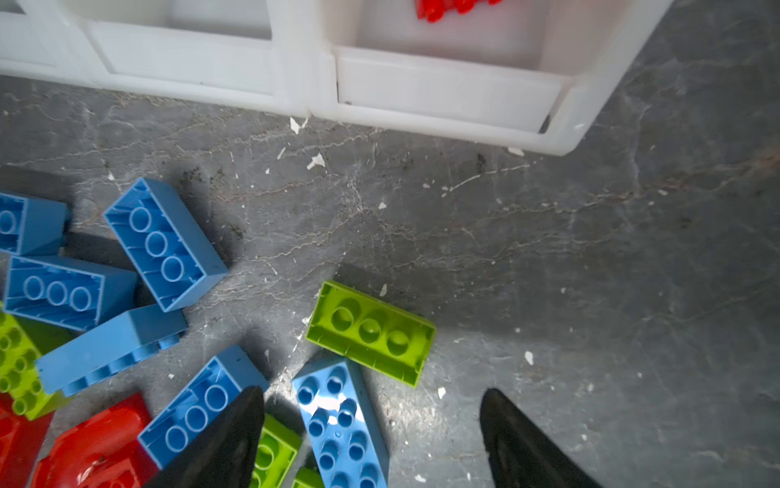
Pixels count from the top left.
Coming at the lime green brick located at [361, 327] from the same side as the studded blue brick located at [228, 373]: is that the left or right in the camera image?
Options: right | left
left
If someone who confuses left with right were asked to point at the object on the right here, which would they point at, the lime green brick located at [361, 327] or the studded blue brick located at [228, 373]?
Options: the lime green brick | the studded blue brick
the studded blue brick
